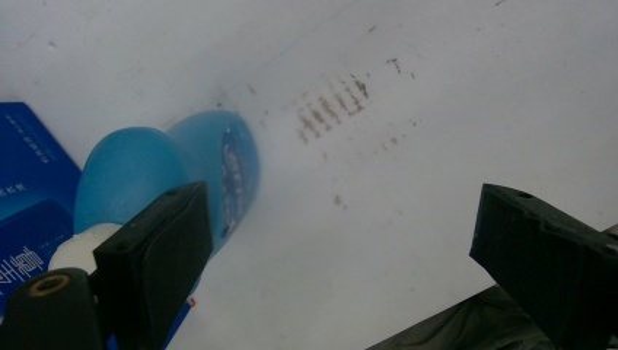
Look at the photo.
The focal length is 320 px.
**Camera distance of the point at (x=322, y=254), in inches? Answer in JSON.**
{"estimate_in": 12.3}

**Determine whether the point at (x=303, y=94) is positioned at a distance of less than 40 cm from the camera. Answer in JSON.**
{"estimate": true}

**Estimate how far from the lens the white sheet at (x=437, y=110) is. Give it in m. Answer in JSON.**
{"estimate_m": 0.277}

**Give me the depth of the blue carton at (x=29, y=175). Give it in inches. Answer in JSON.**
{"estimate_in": 9.7}

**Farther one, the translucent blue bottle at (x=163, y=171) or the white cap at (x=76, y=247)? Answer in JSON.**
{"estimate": "translucent blue bottle"}

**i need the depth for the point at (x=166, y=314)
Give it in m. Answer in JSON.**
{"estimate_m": 0.073}

